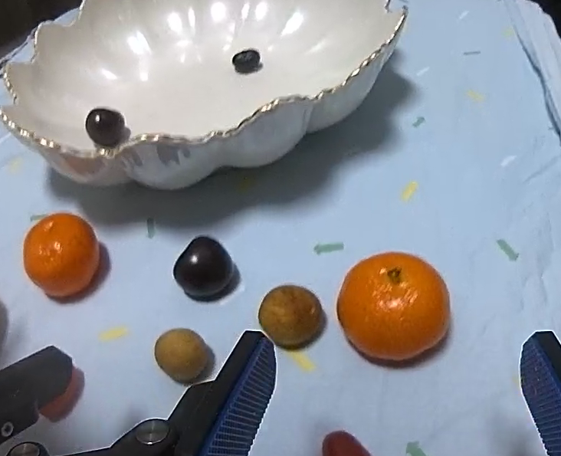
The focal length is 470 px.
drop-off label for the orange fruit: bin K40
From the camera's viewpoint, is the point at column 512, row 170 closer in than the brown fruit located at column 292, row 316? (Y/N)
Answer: N
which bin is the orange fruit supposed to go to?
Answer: bin K40
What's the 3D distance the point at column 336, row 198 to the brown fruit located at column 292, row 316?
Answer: about 8.9 cm
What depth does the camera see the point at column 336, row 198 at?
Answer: about 25.7 cm
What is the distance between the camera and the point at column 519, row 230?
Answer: about 21.9 cm
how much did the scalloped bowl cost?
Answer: can't tell from the photo
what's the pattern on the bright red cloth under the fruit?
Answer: the cloth is light blue, with small yellow, green and white dashes
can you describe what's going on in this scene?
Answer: a gripper is reaching over a table covered with a light blue patterned cloth. several small fruits are scattered on it, including orange citrus, small brown round ones and a shiny dark one. behind them is a shiny white bowl with a scalloped gold edge and a couple of dark items in it.
